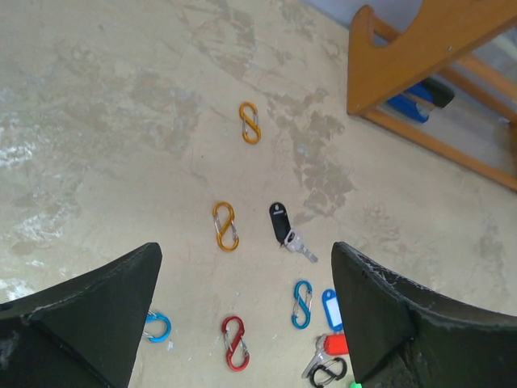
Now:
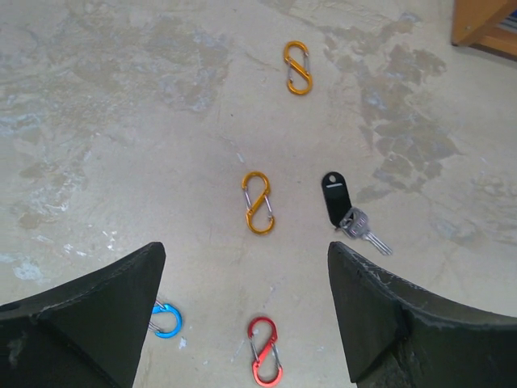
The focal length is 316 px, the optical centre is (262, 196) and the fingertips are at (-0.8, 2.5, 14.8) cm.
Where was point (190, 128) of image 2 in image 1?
[169, 165]
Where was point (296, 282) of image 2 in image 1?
[255, 287]
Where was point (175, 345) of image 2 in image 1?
[164, 348]
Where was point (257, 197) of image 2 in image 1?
[225, 222]
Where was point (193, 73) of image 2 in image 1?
[170, 120]
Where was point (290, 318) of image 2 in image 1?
[252, 316]
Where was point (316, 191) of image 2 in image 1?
[266, 216]
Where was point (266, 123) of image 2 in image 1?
[228, 163]
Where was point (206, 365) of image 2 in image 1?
[190, 361]
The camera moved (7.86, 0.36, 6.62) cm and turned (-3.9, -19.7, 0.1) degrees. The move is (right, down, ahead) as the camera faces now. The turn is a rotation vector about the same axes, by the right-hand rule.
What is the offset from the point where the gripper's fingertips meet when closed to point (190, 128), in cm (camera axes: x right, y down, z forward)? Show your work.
Same point in image 1: (169, 165)
Lens distortion: small
Without the rotation = (169, 165) rotated by (3.9, 19.7, -0.1) degrees = (280, 145)
Shift in x = 280 − 190 = 90 px
Pixels from centre = 280 − 262 = 18 px
Depth = (focal length × move right − pixels from centre × move ahead) ÷ shift = (316 × 7.86 − 18 × 6.62) ÷ 90 = (2483.76 − 119.16) ÷ 90 = 2364.6 ÷ 90 = 26.3 cm
Right of the camera = (x − centre x) × depth ÷ focal length = (190 − 262) × 26.3 ÷ 316 = -6.0 cm
Down from the camera = (y − centre y) × depth ÷ focal length = (128 − 196) × 26.3 ÷ 316 = -5.7 cm
Offset = (right, down, depth) − fingertips = (-6.0, -5.7, 26.3) − (-0.8, 2.5, 14.8) = (-5.2, -8.2, 11.5) cm
Between the fingers? no
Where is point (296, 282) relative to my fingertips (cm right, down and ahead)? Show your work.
Same point in image 1: (255, 287)
Lens distortion: small
Without the rotation = (255, 287) rotated by (3.9, 19.7, -0.1) degrees = (367, 268)
Shift in x = 367 − 296 = 71 px
Pixels from centre = 367 − 262 = 105 px
Depth = (focal length × move right − pixels from centre × move ahead) ÷ shift = (316 × 7.86 − 105 × 6.62) ÷ 71 = (2483.76 − 695.1) ÷ 71 = 1788.66 ÷ 71 = 25.2 cm
Right of the camera = (x − centre x) × depth ÷ focal length = (296 − 262) × 25.2 ÷ 316 = 2.7 cm
Down from the camera = (y − centre y) × depth ÷ focal length = (282 − 196) × 25.2 ÷ 316 = 6.9 cm
Offset = (right, down, depth) − fingertips = (2.7, 6.9, 25.2) − (-0.8, 2.5, 14.8) = (3.5, 4.4, 10.4) cm
Between the fingers? no
